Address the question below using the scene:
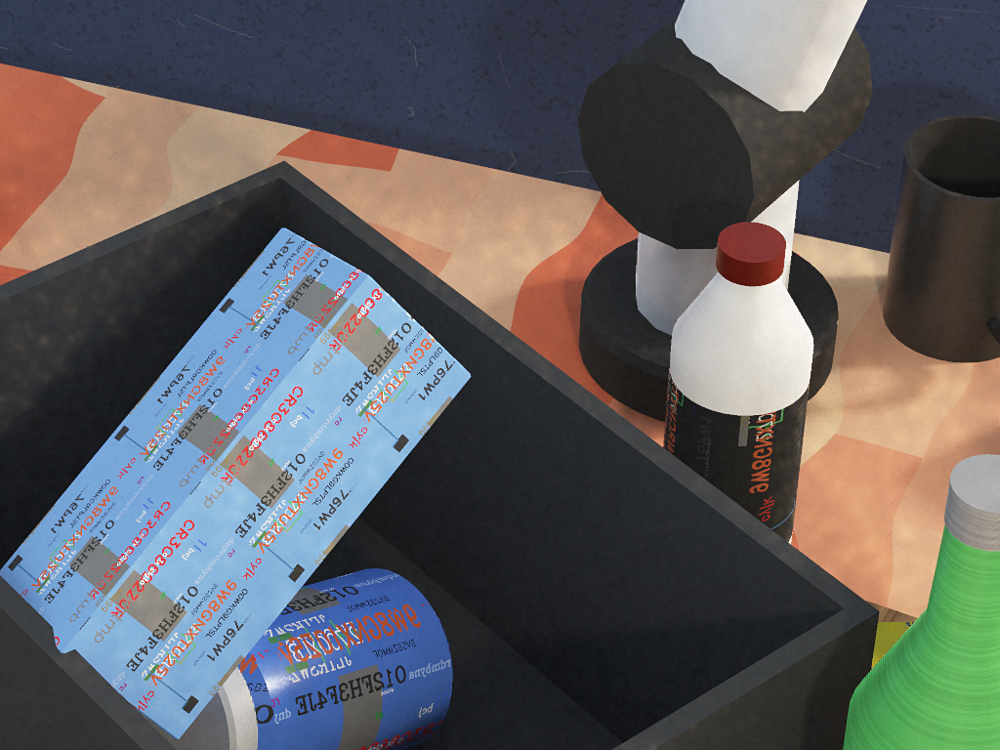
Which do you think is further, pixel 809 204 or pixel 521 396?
pixel 809 204

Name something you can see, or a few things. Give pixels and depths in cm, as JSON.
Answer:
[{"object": "bottle", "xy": [743, 379], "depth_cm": 130.3}]

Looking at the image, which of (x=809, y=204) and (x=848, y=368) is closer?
(x=848, y=368)

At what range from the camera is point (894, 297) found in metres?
1.525

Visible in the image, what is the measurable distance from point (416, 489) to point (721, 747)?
11.66 inches

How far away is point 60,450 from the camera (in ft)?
4.383

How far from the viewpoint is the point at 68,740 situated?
111.7 cm

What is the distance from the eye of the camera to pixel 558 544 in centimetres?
127.6

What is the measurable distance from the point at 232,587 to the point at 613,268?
0.439 metres

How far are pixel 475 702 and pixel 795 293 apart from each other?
1.018ft

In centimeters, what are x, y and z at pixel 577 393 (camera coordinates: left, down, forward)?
(-3.2, 0.7, 122.5)

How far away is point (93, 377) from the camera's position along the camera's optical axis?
132.6cm

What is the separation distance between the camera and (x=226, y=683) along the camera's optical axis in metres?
1.180

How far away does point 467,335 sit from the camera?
1.266 m

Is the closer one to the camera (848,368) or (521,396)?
(521,396)

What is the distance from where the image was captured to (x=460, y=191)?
162.7 cm

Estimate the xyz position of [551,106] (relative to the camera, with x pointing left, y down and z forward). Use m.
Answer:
(-0.031, -0.162, 1.784)

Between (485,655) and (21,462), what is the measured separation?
0.226m
